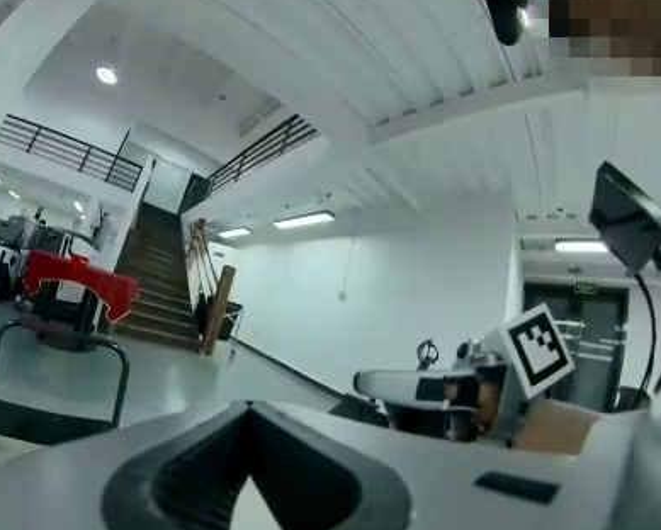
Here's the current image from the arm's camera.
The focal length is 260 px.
Check if the spot at 468,192 is closer to camera than the spot at 342,265.
yes
Quick one: depth of the spot at 19,231? Measure in m. Digits only.
1.53
How far away from the viewer does the spot at 405,242 sit? Measure in m. Digits only.
3.11
Which one is closer to the lens, the spot at 140,118 or the spot at 288,53, in this image?
spot at 288,53
Depth estimate for the spot at 322,255, please. Measure in m. Digits only.
3.89
how far is it the spot at 140,118 to the spot at 288,53
Measure in m. Digits only.
5.81
